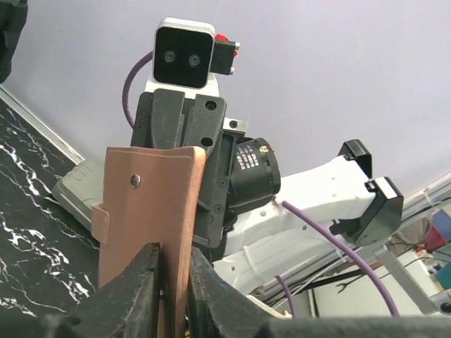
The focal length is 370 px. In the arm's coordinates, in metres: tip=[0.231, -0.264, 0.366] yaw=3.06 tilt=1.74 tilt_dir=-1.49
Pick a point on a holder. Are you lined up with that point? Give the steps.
Holder: at (150, 205)
Going straight down, the gripper lands: below the image
Error right in the image ≈ -0.019 m
Error up in the image ≈ 0.008 m
Image right, in the arm's axes = (cos(yaw), sin(yaw)) = (cos(3.06), sin(3.06)) = (-0.997, 0.082)
Image up, in the arm's axes = (-sin(yaw), cos(yaw)) = (-0.082, -0.997)
Move = error right · image right + error up · image up = -0.019 · (-0.997, 0.082) + 0.008 · (-0.082, -0.997) = (0.018, -0.010) m
Goal = tip + move = (0.231, -0.264) + (0.018, -0.010) = (0.249, -0.274) m
Distance to move = √(0.018² + (-0.010)²) = 0.021 m
Lined up (within 0.02 m)? 0.021 ≥ 0.02, so no
